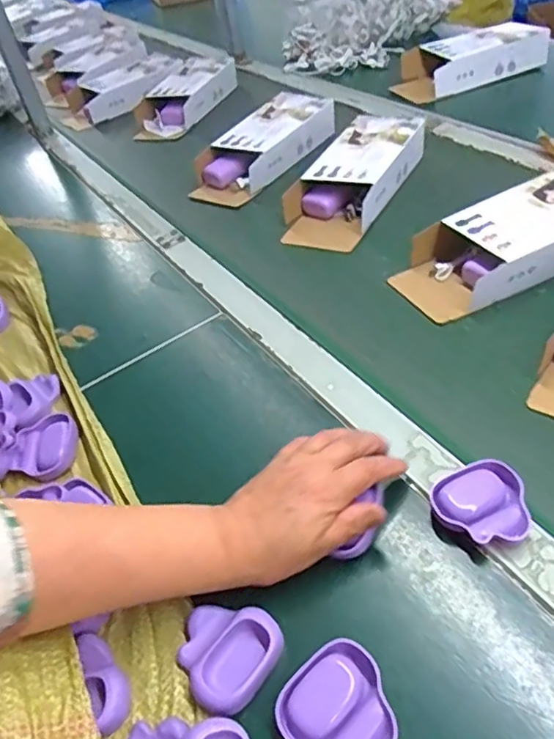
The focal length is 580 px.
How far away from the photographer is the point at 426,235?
0.593m

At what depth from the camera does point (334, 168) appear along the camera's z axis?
0.693 meters

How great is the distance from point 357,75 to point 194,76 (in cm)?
29.5

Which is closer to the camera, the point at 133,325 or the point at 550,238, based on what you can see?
the point at 550,238

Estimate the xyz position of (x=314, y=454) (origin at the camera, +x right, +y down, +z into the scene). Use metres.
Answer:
(0.026, 0.061, 0.411)

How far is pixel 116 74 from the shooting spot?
109.3 cm

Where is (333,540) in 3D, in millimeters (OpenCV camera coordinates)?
(37, 112, 378)

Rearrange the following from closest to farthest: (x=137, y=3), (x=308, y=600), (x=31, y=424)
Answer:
(x=308, y=600) → (x=31, y=424) → (x=137, y=3)

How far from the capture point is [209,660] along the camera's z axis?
35.6 cm

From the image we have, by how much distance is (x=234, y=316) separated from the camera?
608mm

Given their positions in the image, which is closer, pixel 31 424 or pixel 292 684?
pixel 292 684

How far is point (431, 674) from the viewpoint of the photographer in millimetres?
341

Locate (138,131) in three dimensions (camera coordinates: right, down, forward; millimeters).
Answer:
(-246, -421, 1026)

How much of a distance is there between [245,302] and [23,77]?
735mm

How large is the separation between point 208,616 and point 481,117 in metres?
0.903

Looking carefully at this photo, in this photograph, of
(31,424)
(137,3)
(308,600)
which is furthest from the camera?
(137,3)

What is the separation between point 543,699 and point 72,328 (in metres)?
0.546

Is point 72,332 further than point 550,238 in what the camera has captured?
Yes

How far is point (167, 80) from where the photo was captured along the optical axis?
3.350 ft

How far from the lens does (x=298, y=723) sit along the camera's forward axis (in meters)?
0.327

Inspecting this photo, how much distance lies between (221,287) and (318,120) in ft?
1.113

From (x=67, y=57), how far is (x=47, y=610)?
126.2 cm

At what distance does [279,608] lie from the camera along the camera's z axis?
0.377 m
